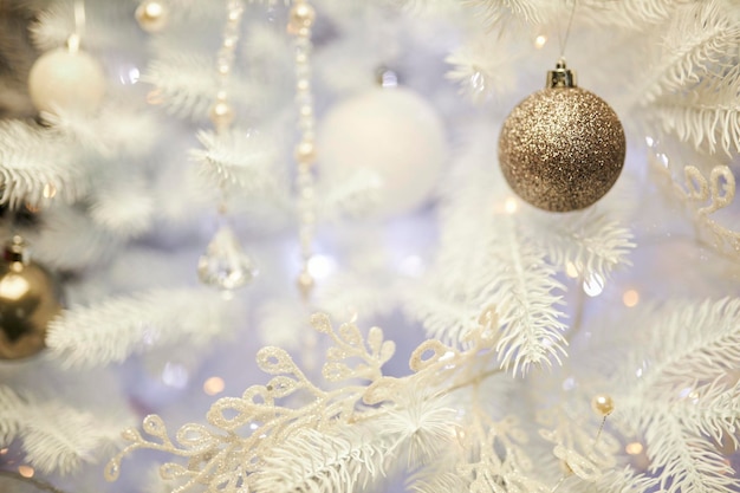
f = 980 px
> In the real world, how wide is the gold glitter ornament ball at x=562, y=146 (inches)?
It measures about 2.3 in.
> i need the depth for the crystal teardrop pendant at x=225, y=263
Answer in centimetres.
Its depth is about 56.6 cm.
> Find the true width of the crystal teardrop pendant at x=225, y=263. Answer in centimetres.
About 3.0 cm, judging by the image.
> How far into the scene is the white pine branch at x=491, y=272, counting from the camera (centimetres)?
Maybe 48.1 cm.
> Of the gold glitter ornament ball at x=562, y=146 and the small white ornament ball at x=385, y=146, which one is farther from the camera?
Farther: the small white ornament ball
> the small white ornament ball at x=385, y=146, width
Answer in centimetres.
7.7 cm, roughly.
